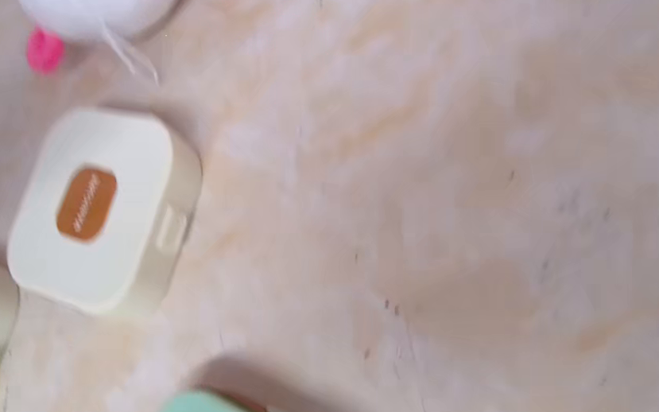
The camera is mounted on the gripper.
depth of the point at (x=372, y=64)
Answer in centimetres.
Roughly 30.1 cm.
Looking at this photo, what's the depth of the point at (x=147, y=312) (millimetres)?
Roughly 295 mm.
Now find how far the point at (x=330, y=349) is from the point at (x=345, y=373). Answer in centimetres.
Roughly 1.3 cm.
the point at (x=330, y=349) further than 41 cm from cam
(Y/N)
N.
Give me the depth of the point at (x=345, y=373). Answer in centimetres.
Roughly 24.5 cm.
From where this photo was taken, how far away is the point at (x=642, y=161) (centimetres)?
Roughly 23.2 cm.
